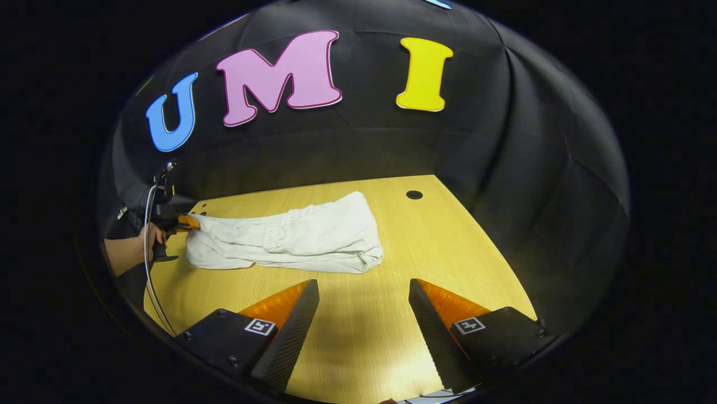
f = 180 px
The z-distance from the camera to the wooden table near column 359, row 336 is 228 mm.
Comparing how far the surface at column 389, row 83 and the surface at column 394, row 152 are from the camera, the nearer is the surface at column 389, row 83.
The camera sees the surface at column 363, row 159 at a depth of 596 mm.
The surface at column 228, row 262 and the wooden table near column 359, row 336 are 384 mm apart.
